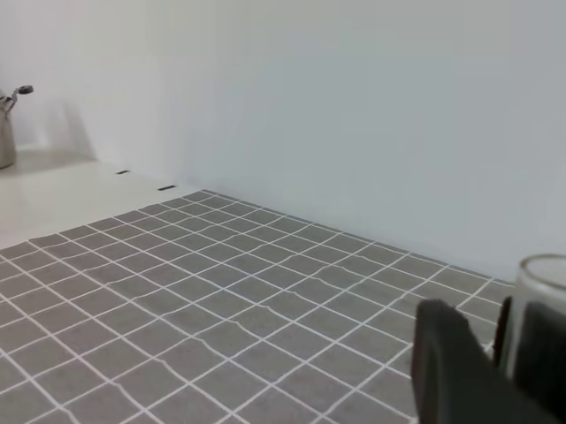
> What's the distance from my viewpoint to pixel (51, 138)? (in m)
1.206 m
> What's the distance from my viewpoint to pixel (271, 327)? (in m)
0.466 m
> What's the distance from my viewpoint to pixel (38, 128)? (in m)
1.240 m
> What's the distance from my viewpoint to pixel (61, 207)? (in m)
0.803 m
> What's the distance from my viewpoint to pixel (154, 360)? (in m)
0.421 m
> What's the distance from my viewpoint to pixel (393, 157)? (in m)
0.610 m
